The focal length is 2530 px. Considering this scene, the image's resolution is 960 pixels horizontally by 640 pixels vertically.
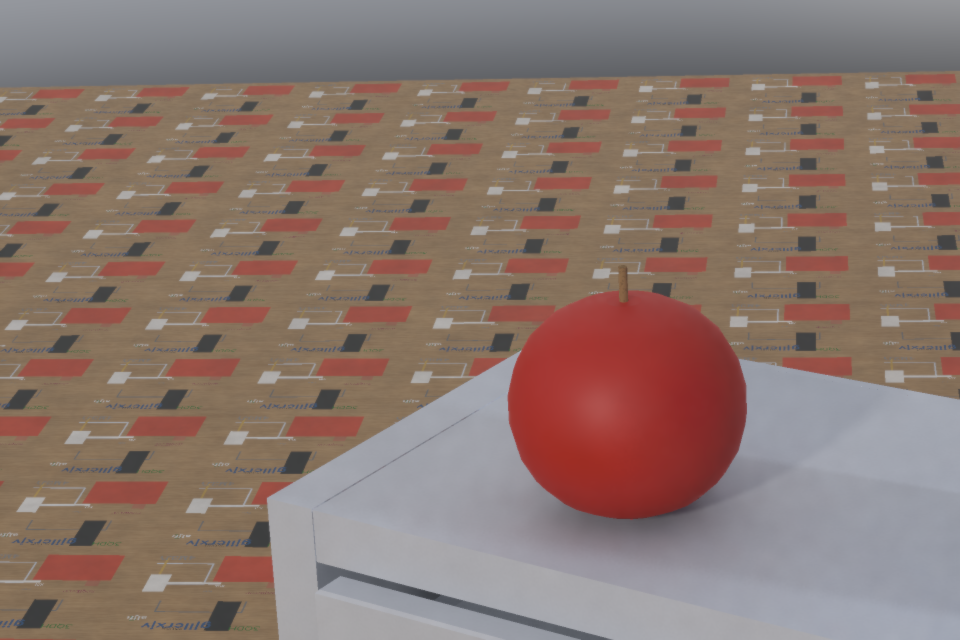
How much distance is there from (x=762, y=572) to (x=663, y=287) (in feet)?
11.021

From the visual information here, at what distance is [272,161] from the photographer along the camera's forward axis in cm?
481.6

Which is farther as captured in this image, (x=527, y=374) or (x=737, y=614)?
(x=527, y=374)

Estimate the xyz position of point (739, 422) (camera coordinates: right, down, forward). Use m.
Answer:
(0.072, 0.029, 0.704)

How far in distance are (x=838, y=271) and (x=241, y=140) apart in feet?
4.619

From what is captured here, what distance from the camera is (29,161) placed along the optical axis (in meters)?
4.901

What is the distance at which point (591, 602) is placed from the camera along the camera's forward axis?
0.686m

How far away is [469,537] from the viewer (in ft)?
2.338

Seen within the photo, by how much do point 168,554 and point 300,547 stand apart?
2477mm

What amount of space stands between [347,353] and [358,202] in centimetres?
76.4

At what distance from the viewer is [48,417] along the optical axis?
3642mm

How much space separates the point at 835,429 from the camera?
2.534 ft

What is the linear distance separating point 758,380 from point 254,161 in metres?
4.056

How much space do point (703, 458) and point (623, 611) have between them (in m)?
0.048

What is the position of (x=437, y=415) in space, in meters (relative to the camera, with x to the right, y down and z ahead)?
(-0.013, 0.030, 0.798)

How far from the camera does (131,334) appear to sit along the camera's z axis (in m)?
3.952

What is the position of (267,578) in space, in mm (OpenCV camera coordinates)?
(-261, 318, 3106)

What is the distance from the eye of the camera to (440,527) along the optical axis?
720 mm

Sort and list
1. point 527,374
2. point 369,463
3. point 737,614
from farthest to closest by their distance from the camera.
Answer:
point 369,463 → point 527,374 → point 737,614

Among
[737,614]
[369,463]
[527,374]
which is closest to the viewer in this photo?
[737,614]

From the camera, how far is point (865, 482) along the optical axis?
73.4 centimetres

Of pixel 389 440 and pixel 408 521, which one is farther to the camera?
pixel 389 440

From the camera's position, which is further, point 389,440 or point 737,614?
point 389,440
